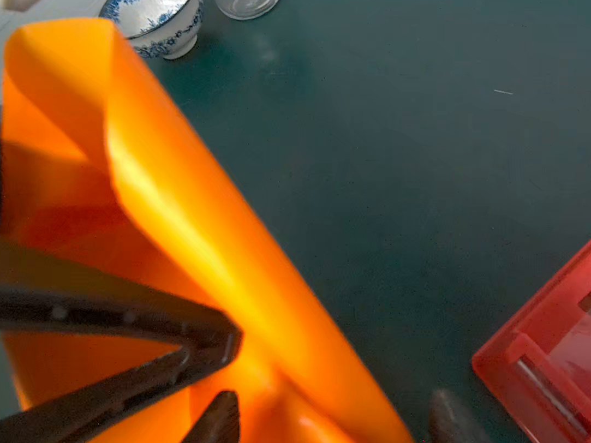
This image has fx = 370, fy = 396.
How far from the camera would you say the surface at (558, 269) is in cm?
Approximately 21.1 cm.
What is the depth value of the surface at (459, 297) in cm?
Approximately 22.4 cm.
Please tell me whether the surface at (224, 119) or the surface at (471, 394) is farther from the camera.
The surface at (224, 119).
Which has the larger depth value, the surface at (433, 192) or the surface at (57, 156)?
The surface at (433, 192).
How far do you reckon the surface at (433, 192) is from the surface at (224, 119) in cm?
Approximately 21.3 cm.
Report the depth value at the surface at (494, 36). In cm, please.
Approximately 29.9 cm.
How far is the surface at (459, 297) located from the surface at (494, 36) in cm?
Approximately 22.1 cm.
